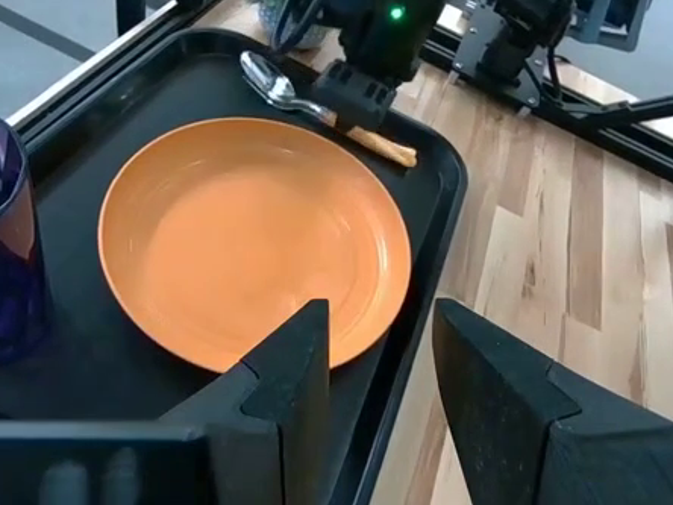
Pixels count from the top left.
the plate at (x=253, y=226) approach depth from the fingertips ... 12 in
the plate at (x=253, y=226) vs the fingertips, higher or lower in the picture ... higher
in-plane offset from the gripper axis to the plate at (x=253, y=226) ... 4 in left, 3 in down
